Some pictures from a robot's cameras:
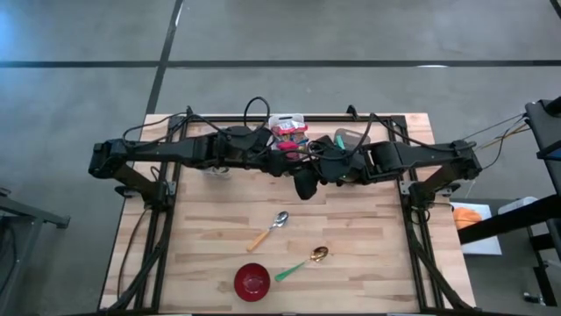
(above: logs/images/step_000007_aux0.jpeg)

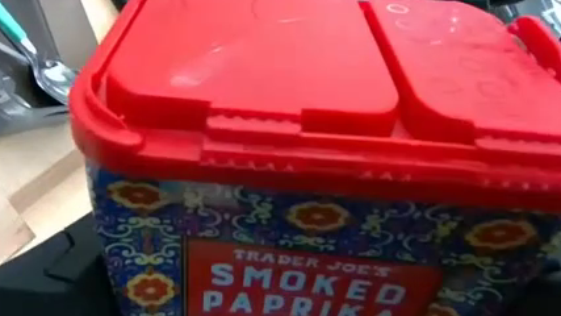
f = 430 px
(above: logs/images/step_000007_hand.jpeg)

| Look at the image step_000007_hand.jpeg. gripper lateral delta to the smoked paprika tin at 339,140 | Right by 0.2 cm |
